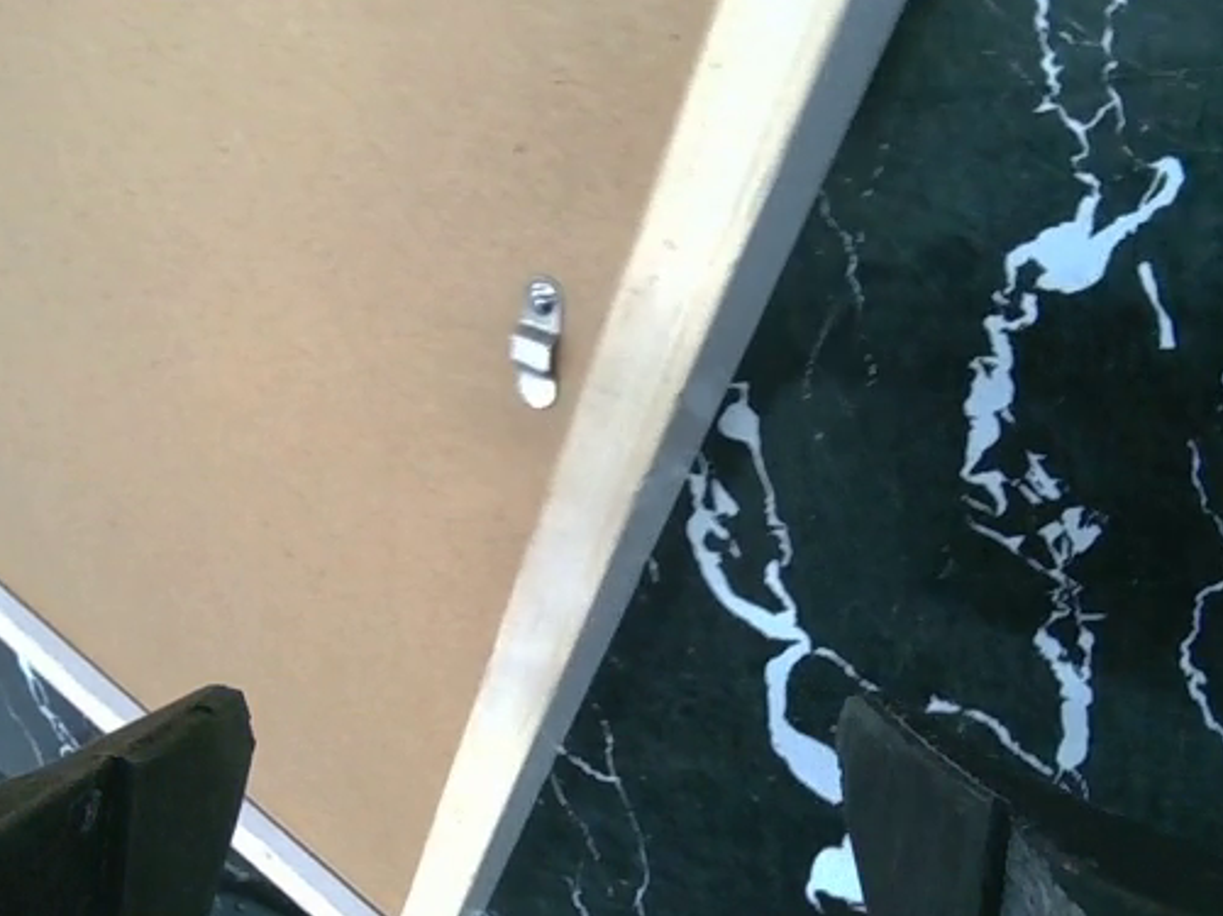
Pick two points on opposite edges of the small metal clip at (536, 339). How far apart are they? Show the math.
Physical size: about 2.2 cm
Edges: (532, 406), (540, 277)
Apparent size = sqrt((540 - 532)^2 + (406 - 277)^2) = 129 px
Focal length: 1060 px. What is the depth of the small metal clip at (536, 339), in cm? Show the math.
Distance = focal length * physical size / apparent size = 1060 * 2.2 / 129 = 18.1 cm
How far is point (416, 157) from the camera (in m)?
0.171
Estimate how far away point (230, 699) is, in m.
0.147
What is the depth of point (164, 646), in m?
0.308
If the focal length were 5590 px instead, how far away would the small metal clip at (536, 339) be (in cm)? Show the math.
Distance = focal length * physical size / apparent size = 5590 * 2.2 / 129 = 95.3 cm
